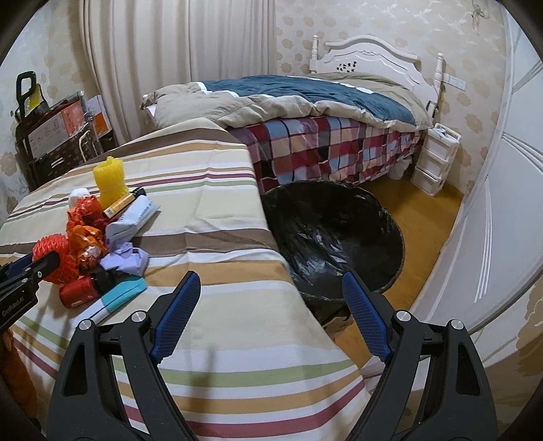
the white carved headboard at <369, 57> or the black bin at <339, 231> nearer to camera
The black bin.

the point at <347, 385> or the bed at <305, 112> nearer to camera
The point at <347, 385>.

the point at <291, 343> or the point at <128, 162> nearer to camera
The point at <291, 343>.

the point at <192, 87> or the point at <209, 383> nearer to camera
The point at <209, 383>.

